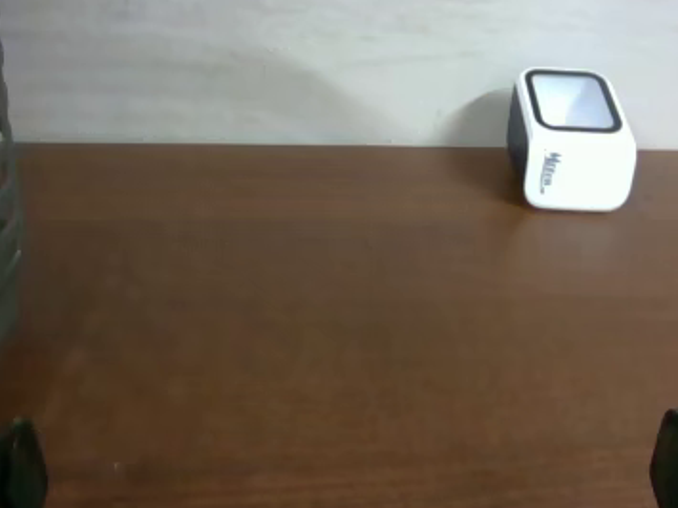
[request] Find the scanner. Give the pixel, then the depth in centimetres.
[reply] column 577, row 140, 49.3 cm
